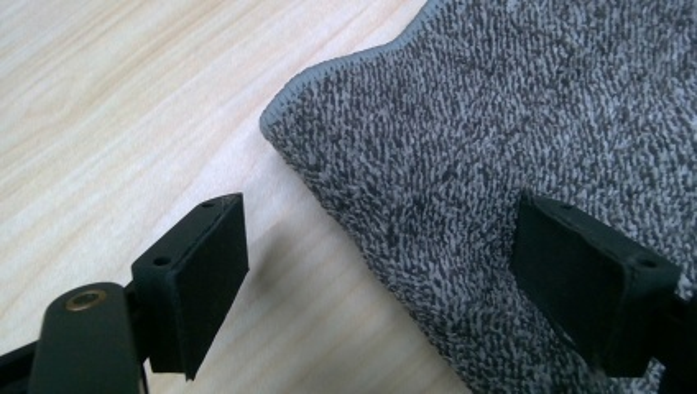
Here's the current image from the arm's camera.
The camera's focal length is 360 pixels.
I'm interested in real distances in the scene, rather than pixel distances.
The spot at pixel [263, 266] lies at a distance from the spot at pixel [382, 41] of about 9 centimeters.
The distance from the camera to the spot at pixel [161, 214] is 12 centimeters.
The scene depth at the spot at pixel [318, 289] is 11 centimeters.
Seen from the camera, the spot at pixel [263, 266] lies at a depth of 11 centimeters.
